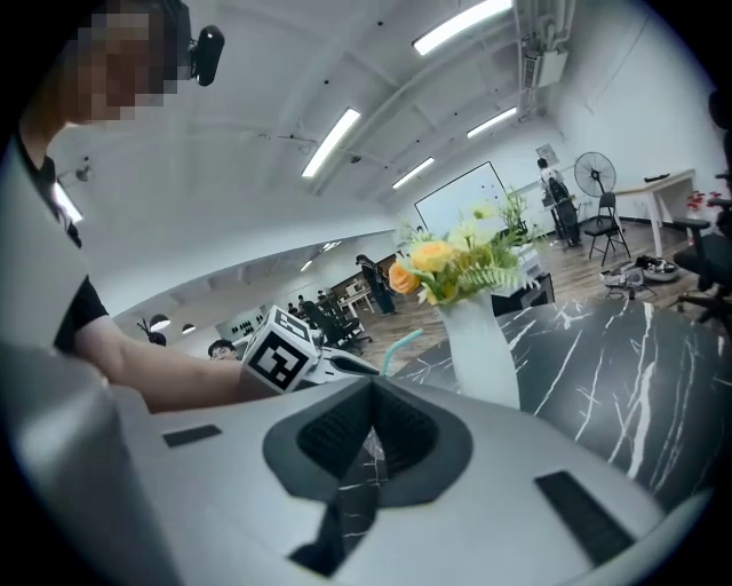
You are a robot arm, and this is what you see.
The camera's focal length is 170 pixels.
### Give me the range from the camera to the point at column 438, row 158.
4.0 m

### Distance of the point at column 335, row 229 from camera < 2 m? Reply YES or NO.
NO

### What distance separates the point at column 237, row 307 from the camera?
4.4 m

### Which lies at the greater depth: the point at column 356, row 152 or the point at column 317, row 144?
The point at column 356, row 152

### Camera-to-point at column 216, row 227 range?
2.2 m

